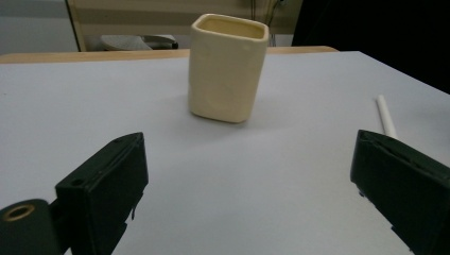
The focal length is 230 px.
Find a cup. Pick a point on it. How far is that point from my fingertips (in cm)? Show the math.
Where the fingertips would meet: at (244, 142), depth ≈ 11.4 cm
Cup: at (228, 38), depth ≈ 23.0 cm
Forward = object depth - fingertip depth = 23.0 - 11.4 = 11.6 cm
Right of the fingertips ≈ -0.6 cm
Down from the fingertips ≈ -9.6 cm
Total distance = sqrt(forward^2 + right^2 + down^2) = sqrt(11.6^2 + (-0.6)^2 + (-9.6)^2) = 15.1 cm
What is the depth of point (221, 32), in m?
0.299
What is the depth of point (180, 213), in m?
0.194
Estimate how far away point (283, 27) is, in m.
1.645
